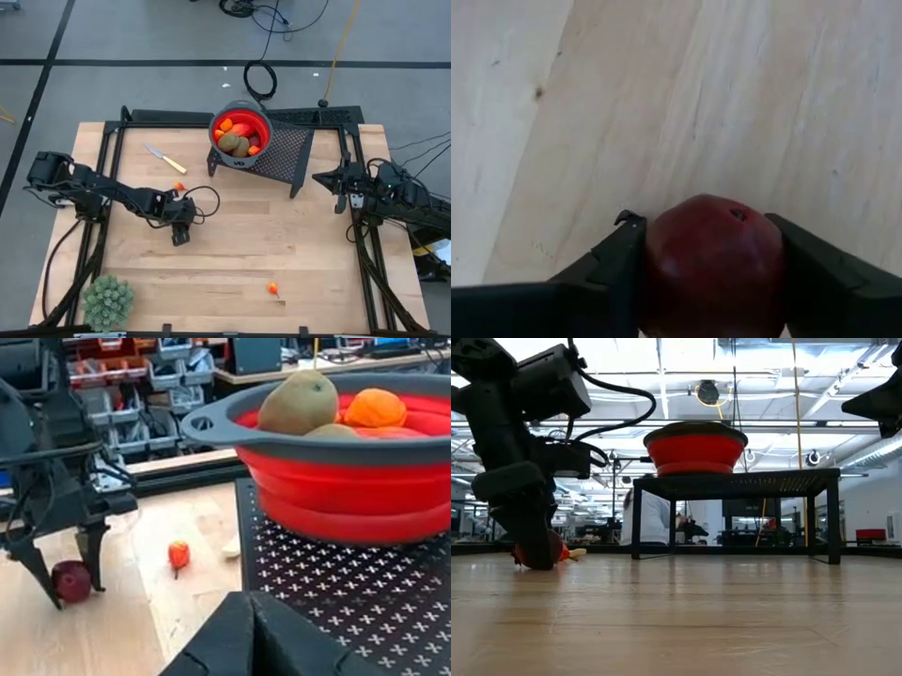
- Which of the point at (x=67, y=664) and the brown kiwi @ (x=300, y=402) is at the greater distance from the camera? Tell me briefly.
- The point at (x=67, y=664).
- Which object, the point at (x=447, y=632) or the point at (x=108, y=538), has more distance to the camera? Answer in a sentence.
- The point at (x=108, y=538) lies farther out.
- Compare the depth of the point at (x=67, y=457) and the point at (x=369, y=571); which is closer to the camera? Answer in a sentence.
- The point at (x=369, y=571) is nearer.
